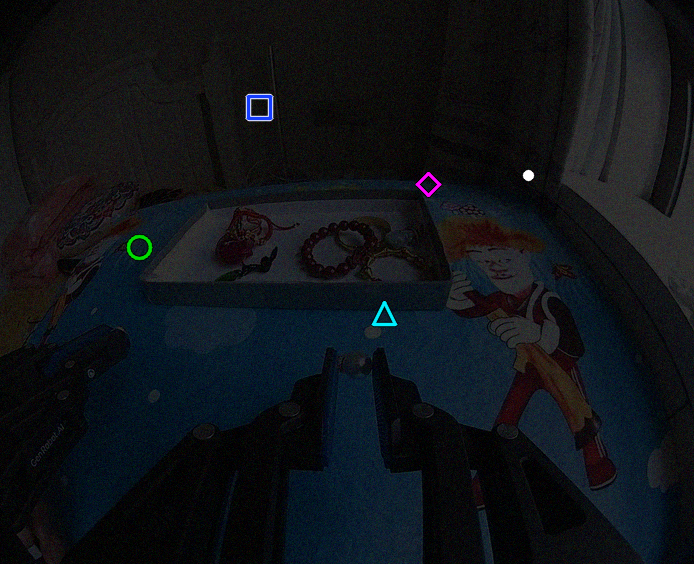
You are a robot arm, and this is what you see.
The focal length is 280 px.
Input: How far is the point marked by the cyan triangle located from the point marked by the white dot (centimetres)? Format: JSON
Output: {"result_cm": 38.7}
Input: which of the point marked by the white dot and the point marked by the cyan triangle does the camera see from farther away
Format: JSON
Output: {"result": "point marked by the white dot"}
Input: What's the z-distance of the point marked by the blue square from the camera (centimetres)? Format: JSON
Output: {"result_cm": 74.9}
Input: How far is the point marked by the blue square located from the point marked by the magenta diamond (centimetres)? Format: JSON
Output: {"result_cm": 68.4}
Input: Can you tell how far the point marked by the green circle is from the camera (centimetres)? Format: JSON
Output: {"result_cm": 32.7}
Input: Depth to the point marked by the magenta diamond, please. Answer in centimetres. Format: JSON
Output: {"result_cm": 41.1}
